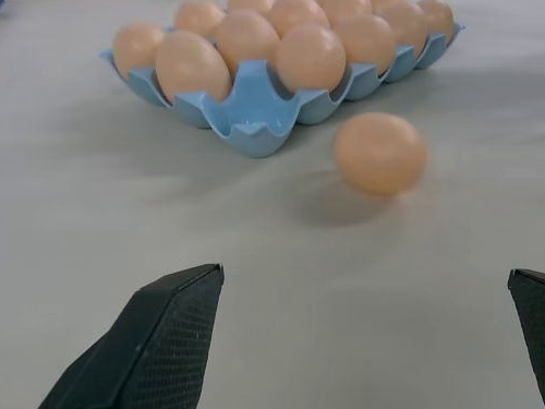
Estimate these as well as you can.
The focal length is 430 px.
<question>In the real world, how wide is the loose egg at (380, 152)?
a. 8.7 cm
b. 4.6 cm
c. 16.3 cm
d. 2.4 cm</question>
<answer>b</answer>
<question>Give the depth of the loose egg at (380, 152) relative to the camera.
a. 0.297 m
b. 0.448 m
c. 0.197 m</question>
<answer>c</answer>
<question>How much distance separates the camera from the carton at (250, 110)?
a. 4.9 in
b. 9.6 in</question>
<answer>b</answer>
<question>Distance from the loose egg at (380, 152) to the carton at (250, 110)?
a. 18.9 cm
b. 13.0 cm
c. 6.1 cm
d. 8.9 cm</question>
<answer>d</answer>
